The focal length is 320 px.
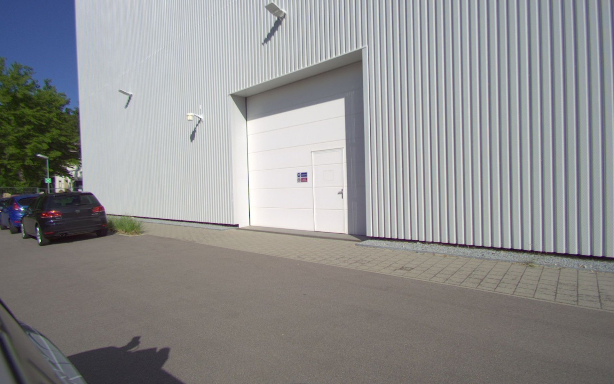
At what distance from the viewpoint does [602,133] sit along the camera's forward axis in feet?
15.5

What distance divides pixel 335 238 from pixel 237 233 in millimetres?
3081

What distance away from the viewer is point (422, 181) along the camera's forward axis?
21.3ft

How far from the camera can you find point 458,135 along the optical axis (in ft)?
19.8

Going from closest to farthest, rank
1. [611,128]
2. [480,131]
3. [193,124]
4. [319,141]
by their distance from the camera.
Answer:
[611,128] → [480,131] → [319,141] → [193,124]

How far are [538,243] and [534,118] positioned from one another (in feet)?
6.60

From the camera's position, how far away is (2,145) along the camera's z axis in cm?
3135

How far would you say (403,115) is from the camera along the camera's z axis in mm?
6758

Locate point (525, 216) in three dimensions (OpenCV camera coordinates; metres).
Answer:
(3.78, 0.43, 5.40)

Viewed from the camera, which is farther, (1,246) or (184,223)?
(184,223)

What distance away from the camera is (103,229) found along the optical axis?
10132mm

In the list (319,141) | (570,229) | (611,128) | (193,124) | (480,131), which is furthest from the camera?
(193,124)

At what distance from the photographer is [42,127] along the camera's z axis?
32248 mm

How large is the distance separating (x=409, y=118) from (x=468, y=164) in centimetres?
148

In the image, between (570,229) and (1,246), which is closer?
(570,229)

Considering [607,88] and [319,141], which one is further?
[319,141]

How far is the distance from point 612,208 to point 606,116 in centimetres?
131

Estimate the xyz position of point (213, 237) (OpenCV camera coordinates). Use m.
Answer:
(-2.58, 1.30, 9.21)

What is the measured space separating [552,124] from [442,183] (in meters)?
1.93

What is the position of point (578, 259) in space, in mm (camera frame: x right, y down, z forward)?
(4318, 1036, 4978)

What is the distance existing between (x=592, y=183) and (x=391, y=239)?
3.52 metres

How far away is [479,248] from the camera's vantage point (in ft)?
19.4

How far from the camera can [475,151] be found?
587 centimetres
